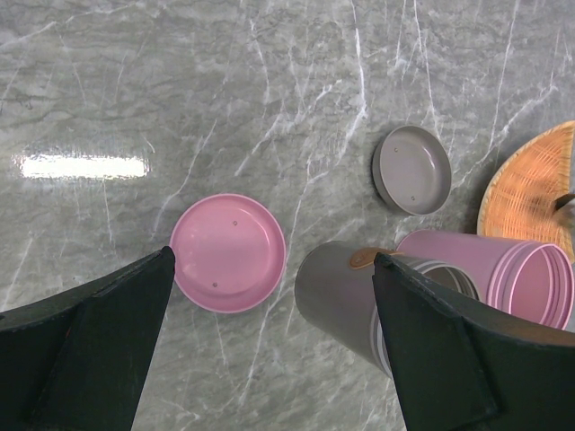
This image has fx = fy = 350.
Distance from the claw tips to the pink lid at (228, 244) is estimated at 0.208 m.
